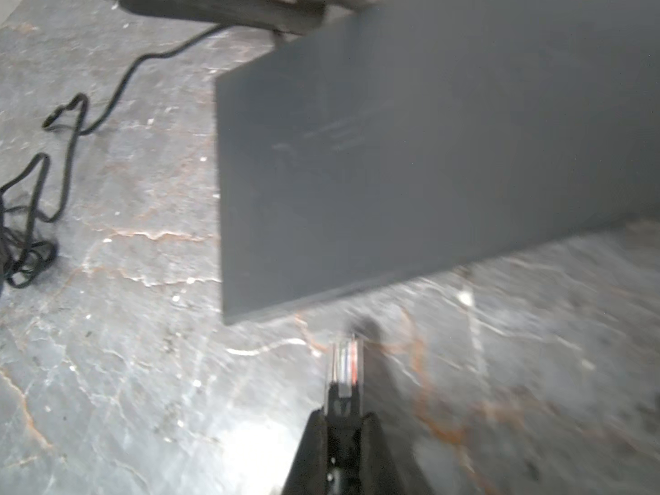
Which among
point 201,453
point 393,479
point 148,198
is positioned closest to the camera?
point 393,479

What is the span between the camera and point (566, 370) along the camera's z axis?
8.5 cm

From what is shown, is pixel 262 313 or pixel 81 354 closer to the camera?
pixel 262 313

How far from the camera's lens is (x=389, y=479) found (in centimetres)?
6.4

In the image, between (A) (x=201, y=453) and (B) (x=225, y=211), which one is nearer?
(A) (x=201, y=453)

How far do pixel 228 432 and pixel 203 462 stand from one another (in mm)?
14

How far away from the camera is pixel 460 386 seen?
3.64 inches

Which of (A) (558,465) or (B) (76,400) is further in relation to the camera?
(B) (76,400)

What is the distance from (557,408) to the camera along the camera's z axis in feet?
0.271

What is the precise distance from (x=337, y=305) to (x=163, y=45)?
204 millimetres

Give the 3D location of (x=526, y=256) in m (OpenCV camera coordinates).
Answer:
(0.065, 0.003, 0.097)

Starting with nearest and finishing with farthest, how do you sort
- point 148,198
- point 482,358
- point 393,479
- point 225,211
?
1. point 393,479
2. point 482,358
3. point 225,211
4. point 148,198

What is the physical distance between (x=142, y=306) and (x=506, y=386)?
0.500 ft

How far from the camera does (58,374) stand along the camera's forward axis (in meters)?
0.151

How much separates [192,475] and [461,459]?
9.5cm

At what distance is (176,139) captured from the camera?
17.4 centimetres

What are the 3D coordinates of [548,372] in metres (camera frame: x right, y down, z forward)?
(0.065, 0.035, 0.086)

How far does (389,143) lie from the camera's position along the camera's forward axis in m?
0.120

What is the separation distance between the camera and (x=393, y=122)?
12.1 cm

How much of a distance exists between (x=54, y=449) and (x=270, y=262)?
0.124 m

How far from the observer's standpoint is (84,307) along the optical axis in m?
0.159

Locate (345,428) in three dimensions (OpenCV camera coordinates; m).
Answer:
(0.005, 0.048, 0.086)
